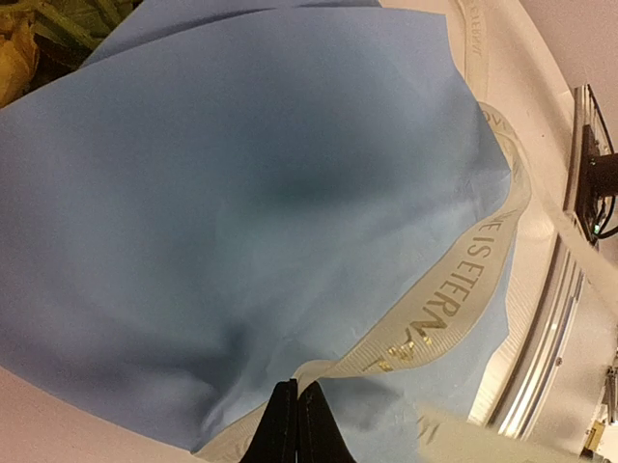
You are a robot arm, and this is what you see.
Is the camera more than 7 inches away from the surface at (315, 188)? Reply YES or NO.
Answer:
NO.
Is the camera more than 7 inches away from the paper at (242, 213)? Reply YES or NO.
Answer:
NO.
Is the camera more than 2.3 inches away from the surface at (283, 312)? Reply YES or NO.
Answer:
YES.
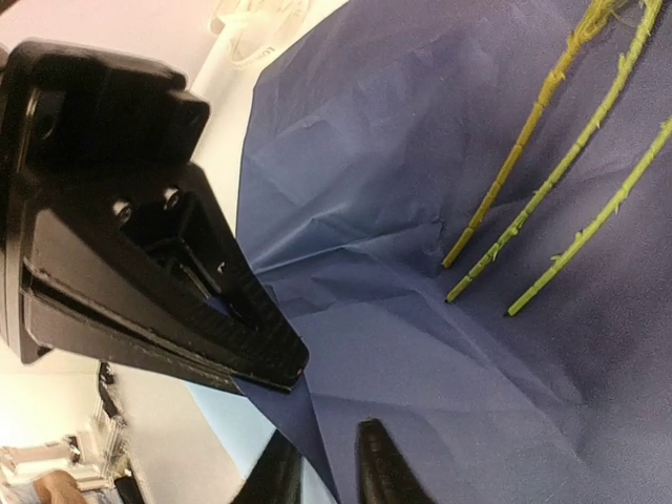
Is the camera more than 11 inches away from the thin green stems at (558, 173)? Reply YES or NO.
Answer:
NO.
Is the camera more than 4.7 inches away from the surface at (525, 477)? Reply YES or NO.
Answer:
YES.
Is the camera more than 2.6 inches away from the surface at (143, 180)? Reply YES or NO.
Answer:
YES.
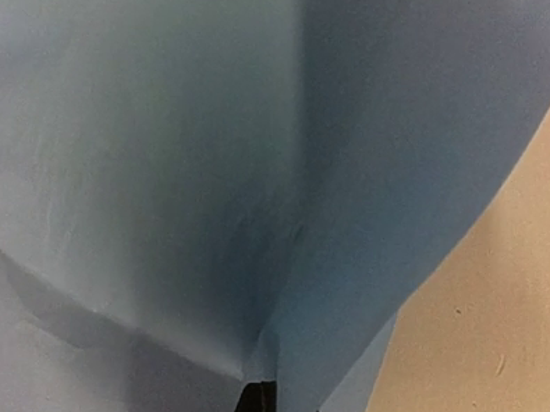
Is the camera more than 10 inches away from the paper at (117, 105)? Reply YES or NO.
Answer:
NO.
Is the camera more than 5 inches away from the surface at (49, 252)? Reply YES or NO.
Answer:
YES.
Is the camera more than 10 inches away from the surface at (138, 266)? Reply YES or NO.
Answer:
NO.
